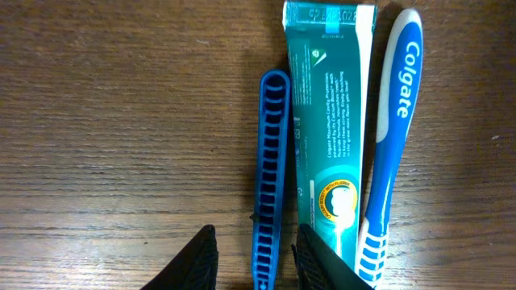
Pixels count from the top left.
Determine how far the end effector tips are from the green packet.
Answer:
7.9 cm
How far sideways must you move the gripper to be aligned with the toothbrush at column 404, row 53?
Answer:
right 5.3 cm
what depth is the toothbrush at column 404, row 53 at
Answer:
9.3 cm
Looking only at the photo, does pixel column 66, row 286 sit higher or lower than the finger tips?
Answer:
lower
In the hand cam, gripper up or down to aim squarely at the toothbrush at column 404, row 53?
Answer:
up
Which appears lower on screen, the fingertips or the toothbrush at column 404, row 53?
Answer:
the fingertips
